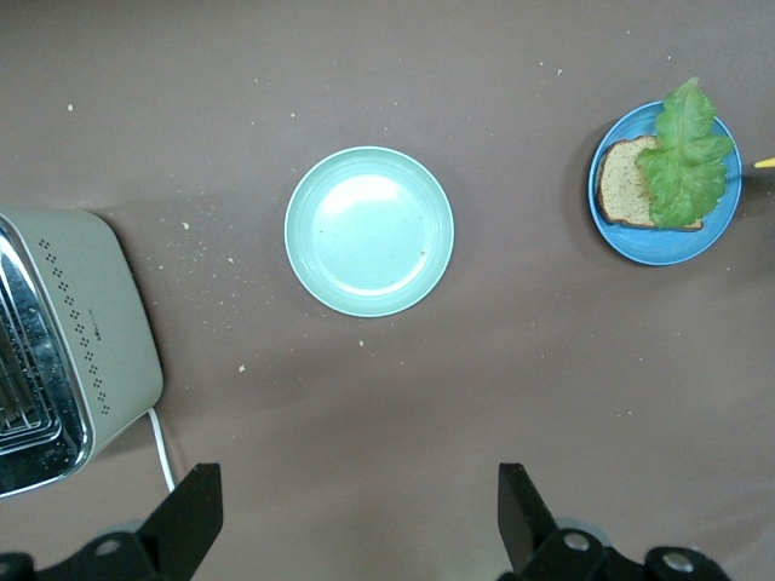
(1) Measured only along the gripper's pointing direction, how far away from the fingertips is the toaster?
A. 24 cm
B. 15 cm
Solution: A.
(2) Should you shift left or right to be lined up with the toaster?
A. right
B. left
Solution: B.
